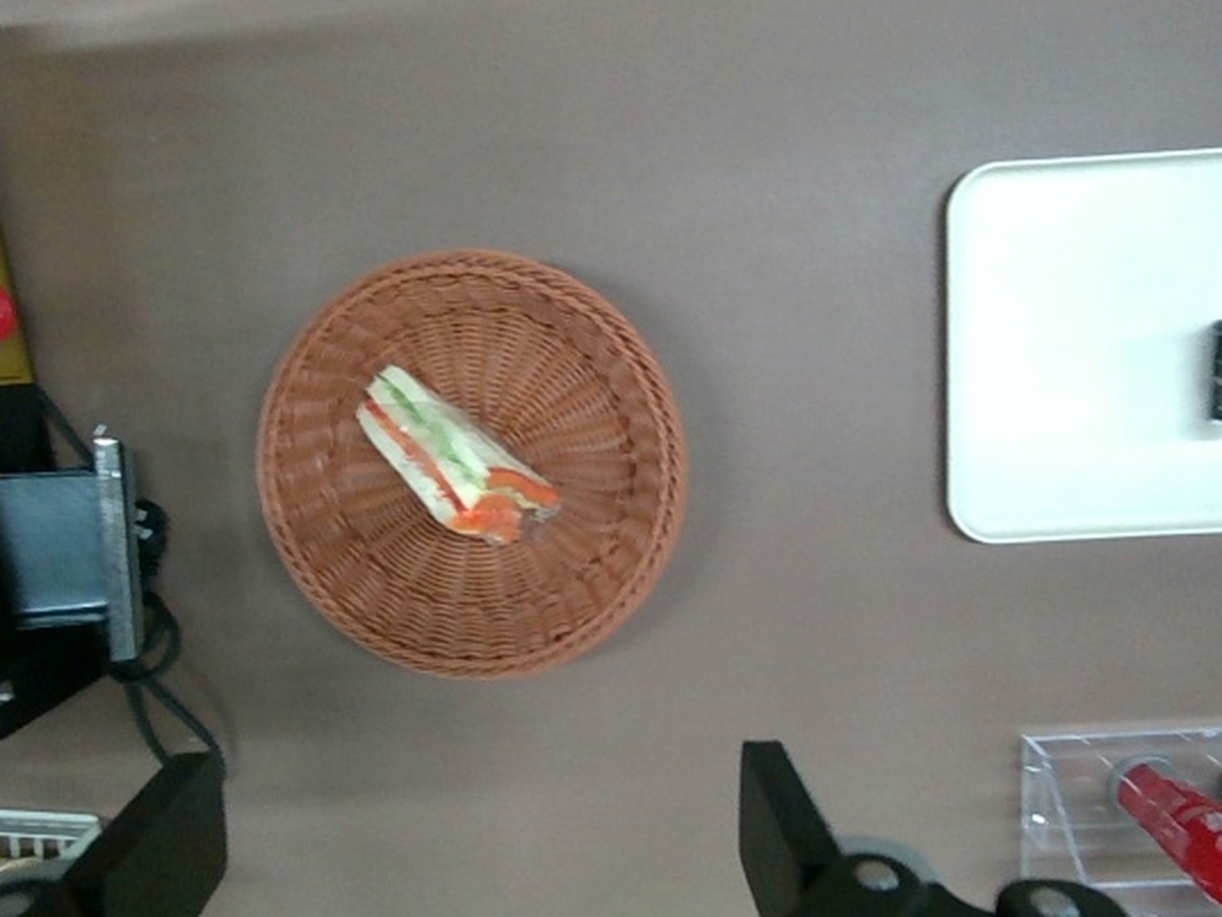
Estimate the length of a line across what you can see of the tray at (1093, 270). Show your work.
Actual span ~ 26.3 cm
Edge pixels: (1137, 156), (1137, 534)
Span in the image = 534 - 156 = 378 px
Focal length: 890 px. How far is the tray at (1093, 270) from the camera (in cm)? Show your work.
Distance = focal length * actual span / span in the image = 890 * 26.3 / 378 = 61.9 cm
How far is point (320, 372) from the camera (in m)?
0.617
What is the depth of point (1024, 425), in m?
0.624
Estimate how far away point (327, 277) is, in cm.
63.5
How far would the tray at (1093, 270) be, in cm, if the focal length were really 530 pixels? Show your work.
Distance = focal length * actual span / span in the image = 530 * 26.3 / 378 = 36.9 cm
